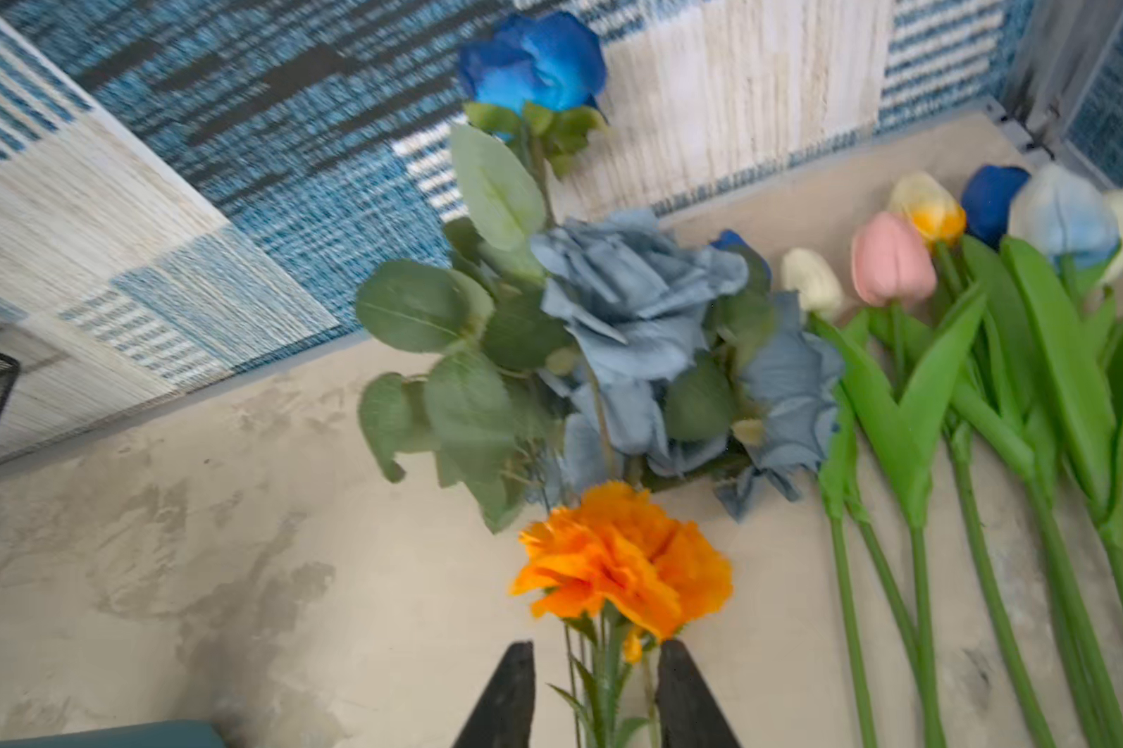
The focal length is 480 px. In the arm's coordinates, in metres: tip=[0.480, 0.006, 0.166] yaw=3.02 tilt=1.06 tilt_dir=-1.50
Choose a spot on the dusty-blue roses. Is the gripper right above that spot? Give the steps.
Dusty-blue roses: at (630, 301)
Where the gripper would land: (699, 702)
Offset right in the picture ≈ 0.004 m
Offset up in the picture ≈ 0.128 m
Picture right, in the arm's axes = (cos(yaw), sin(yaw)) = (cos(3.02), sin(3.02)) = (-0.993, 0.121)
Picture up, in the arm's axes = (-sin(yaw), cos(yaw)) = (-0.121, -0.993)
Move = offset right * picture right + offset up * picture up = 0.004 * (-0.993, 0.121) + 0.128 * (-0.121, -0.993) = (-0.019, -0.127) m
Goal = tip + move = (0.480, 0.006) + (-0.019, -0.127) = (0.461, -0.121) m
Distance to move = sqrt((-0.019)^2 + (-0.127)^2) = 0.128 m
Lined up (within 0.02 m)? 0.128 >= 0.02, so no
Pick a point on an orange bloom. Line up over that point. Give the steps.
Orange bloom: at (621, 554)
Where the gripper would land: (699, 702)
Offset right in the picture ≈ -0.003 m
Offset up in the picture ≈ 0.033 m
Picture right, in the arm's axes = (cos(yaw), sin(yaw)) = (cos(3.02), sin(3.02)) = (-0.993, 0.121)
Picture up, in the arm's axes = (-sin(yaw), cos(yaw)) = (-0.121, -0.993)
Move = offset right * picture right + offset up * picture up = -0.003 * (-0.993, 0.121) + 0.033 * (-0.121, -0.993) = (-0.001, -0.033) m
Goal = tip + move = (0.480, 0.006) + (-0.001, -0.033) = (0.479, -0.027) m
Distance to move = sqrt((-0.001)^2 + (-0.033)^2) = 0.033 m
Lined up before the move (within 0.02 m)? 0.033 >= 0.02, so no
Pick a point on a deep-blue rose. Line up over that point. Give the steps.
Deep-blue rose: at (535, 59)
Where the gripper would land: (699, 702)
Offset right in the picture ≈ -0.023 m
Offset up in the picture ≈ 0.235 m
Picture right, in the arm's axes = (cos(yaw), sin(yaw)) = (cos(3.02), sin(3.02)) = (-0.993, 0.121)
Picture up, in the arm's axes = (-sin(yaw), cos(yaw)) = (-0.121, -0.993)
Move = offset right * picture right + offset up * picture up = -0.023 * (-0.993, 0.121) + 0.235 * (-0.121, -0.993) = (-0.006, -0.236) m
Goal = tip + move = (0.480, 0.006) + (-0.006, -0.236) = (0.474, -0.230) m
Distance to move = sqrt((-0.006)^2 + (-0.236)^2) = 0.236 m
Lined up before the move (within 0.02 m)? 0.236 >= 0.02, so no
